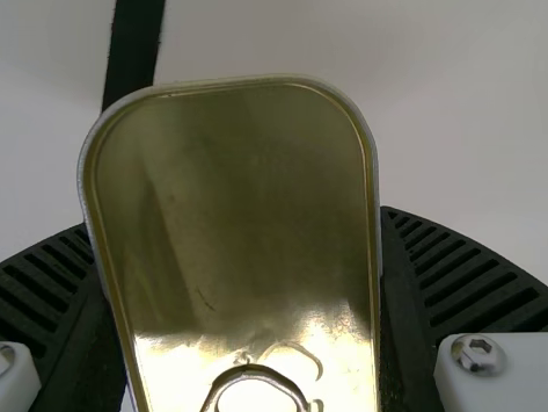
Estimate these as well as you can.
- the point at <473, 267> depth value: 8.7 centimetres
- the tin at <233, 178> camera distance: 8.9 centimetres
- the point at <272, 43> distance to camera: 18.5 centimetres
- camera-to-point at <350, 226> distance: 9.2 centimetres
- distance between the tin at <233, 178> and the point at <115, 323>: 3.7 centimetres
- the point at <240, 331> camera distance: 9.4 centimetres
